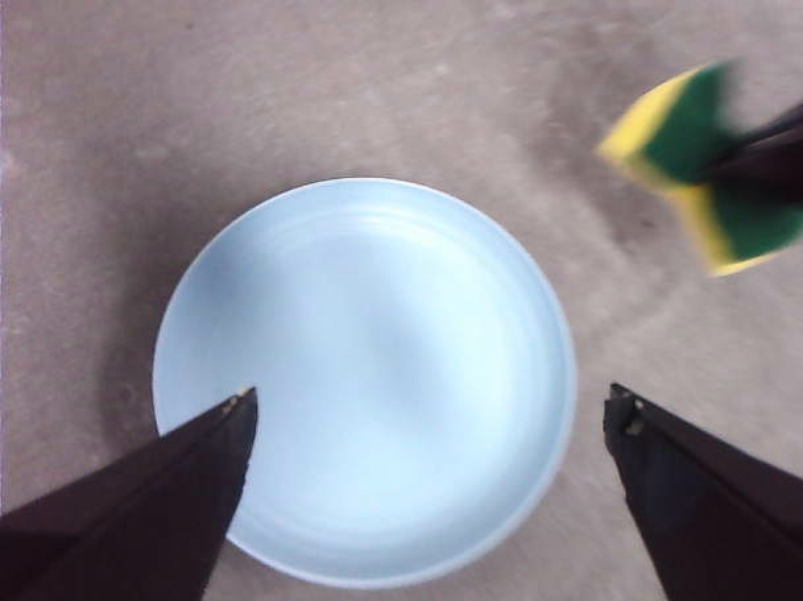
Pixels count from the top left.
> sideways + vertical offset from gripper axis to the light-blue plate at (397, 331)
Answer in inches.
left 0.7 in, down 2.4 in
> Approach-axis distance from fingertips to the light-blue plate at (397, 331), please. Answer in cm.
approx. 17.3 cm
